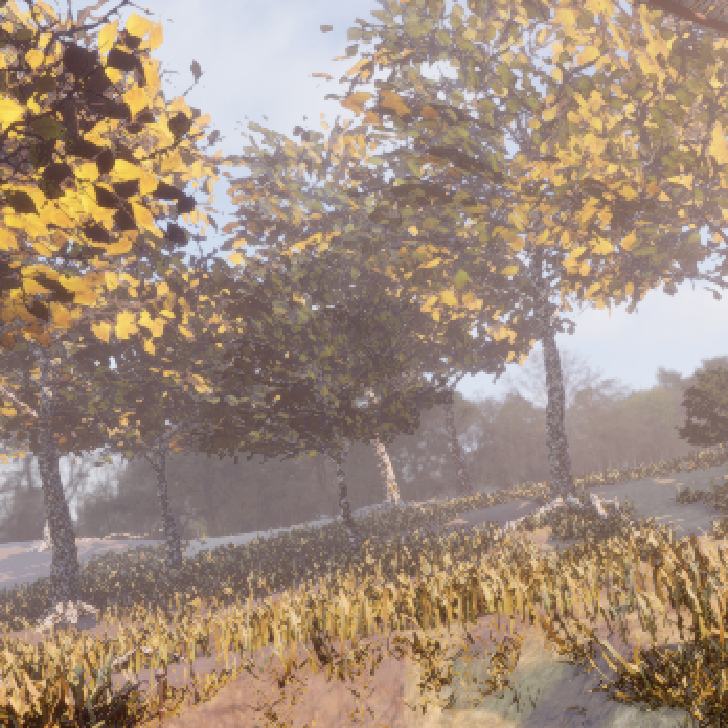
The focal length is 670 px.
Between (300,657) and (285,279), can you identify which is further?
(285,279)

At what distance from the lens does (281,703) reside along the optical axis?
13.4 meters

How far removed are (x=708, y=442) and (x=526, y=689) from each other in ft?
92.6

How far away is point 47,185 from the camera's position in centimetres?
2026

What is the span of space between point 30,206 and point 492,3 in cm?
3227

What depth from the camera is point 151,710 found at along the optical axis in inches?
475

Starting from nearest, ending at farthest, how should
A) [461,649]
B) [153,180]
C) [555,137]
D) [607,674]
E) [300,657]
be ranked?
[607,674] < [461,649] < [300,657] < [153,180] < [555,137]

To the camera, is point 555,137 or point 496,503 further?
point 496,503

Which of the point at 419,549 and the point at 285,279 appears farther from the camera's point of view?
the point at 285,279

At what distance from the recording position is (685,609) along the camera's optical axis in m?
12.2

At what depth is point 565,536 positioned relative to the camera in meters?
31.5

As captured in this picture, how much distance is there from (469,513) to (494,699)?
126 feet

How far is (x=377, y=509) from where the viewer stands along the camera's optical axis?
59.6 meters

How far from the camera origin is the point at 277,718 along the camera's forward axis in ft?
42.8

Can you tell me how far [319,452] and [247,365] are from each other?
8482 mm

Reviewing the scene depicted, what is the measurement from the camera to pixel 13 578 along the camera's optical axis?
7021 cm

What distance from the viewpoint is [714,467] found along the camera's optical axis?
40668 mm

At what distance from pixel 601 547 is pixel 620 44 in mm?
25175

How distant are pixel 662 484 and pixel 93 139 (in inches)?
1427

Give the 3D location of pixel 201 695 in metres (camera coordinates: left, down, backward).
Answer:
(2.99, 6.42, -13.07)

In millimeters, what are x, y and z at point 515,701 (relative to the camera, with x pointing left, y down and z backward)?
(-2879, 6394, -11791)

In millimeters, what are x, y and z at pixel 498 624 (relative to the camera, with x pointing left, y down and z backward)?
(-3007, 5759, -13965)

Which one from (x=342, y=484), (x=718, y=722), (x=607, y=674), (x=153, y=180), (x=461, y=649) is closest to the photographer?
(x=718, y=722)
